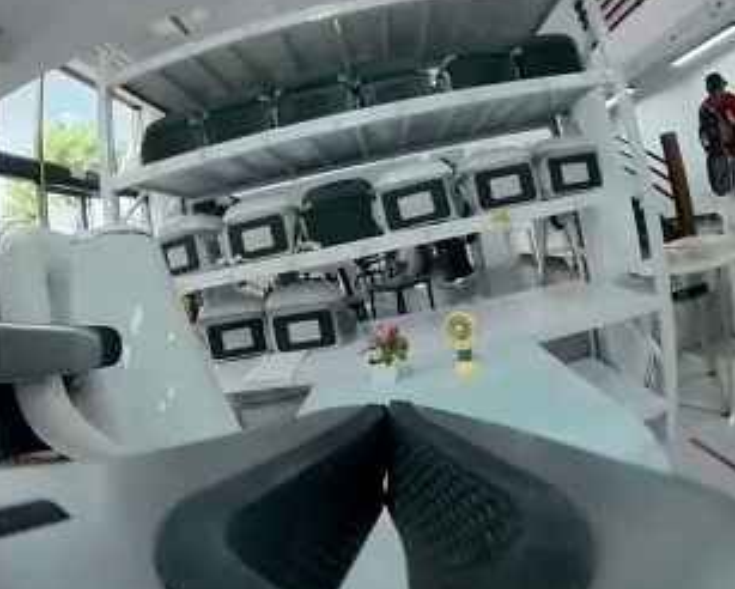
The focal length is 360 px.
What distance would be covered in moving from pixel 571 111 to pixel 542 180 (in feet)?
1.643

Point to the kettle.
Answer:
[161, 369]

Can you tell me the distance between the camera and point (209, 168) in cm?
135.8

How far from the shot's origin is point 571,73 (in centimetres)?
111.2

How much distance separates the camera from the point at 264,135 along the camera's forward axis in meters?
1.138

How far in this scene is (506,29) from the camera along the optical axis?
52.64 inches

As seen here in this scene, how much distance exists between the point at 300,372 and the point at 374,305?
1727 millimetres

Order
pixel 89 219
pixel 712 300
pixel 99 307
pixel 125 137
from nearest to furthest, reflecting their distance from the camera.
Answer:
pixel 99 307
pixel 712 300
pixel 125 137
pixel 89 219

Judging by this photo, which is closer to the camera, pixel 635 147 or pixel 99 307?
pixel 99 307

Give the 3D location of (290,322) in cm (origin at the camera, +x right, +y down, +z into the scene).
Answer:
(-30.2, 11.2, 143.6)

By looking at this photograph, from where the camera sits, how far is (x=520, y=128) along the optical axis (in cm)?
157.4

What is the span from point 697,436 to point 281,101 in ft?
6.950

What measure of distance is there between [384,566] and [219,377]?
3.563 ft

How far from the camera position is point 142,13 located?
1.717 meters

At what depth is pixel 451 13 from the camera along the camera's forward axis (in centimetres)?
116.8

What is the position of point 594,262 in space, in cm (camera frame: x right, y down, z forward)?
(112.9, -13.1, 160.1)

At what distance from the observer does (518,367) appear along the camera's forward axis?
0.853m

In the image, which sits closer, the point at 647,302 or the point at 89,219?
the point at 647,302
